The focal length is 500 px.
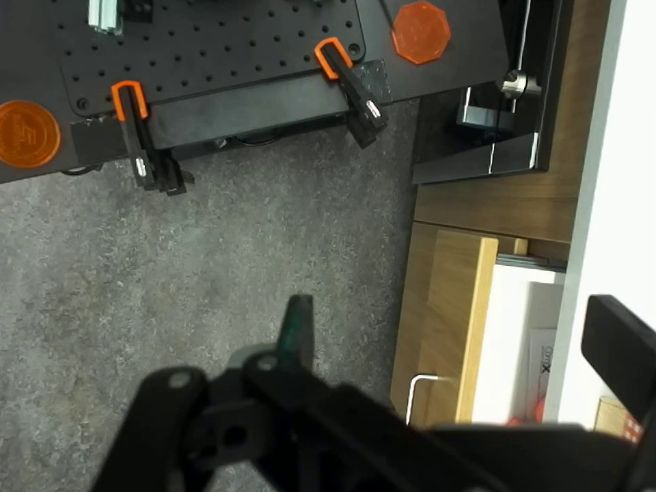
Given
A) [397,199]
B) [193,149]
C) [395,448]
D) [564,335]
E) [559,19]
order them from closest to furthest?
[395,448] < [564,335] < [559,19] < [193,149] < [397,199]

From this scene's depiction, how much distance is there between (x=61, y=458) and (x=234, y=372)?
1.50m

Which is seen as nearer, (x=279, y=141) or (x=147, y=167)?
(x=147, y=167)

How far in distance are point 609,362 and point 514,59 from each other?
2.055 feet

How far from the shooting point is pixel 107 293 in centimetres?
131.4

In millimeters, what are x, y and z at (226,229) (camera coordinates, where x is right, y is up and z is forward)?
(-261, 41, 1308)

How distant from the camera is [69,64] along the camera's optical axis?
1.702ft

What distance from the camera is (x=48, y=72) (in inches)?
20.70

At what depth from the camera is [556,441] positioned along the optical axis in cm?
9.1

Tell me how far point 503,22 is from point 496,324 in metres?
0.42

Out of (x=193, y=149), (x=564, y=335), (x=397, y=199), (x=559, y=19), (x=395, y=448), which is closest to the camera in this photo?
(x=395, y=448)

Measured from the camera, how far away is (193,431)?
0.10 m

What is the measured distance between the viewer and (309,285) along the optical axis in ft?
4.37

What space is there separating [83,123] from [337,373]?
99.2 cm

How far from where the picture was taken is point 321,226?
131.9 cm

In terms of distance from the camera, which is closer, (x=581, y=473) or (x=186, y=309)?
(x=581, y=473)

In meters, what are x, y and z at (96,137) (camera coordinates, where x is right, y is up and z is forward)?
(-0.239, 0.112, 0.532)

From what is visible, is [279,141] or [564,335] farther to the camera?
[279,141]

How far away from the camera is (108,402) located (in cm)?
134.8

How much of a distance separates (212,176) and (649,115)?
1.01m

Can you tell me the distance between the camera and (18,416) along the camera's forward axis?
4.369 ft

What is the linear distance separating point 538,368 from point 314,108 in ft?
1.43

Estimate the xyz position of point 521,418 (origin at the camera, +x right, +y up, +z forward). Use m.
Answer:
(0.255, -0.228, 0.652)
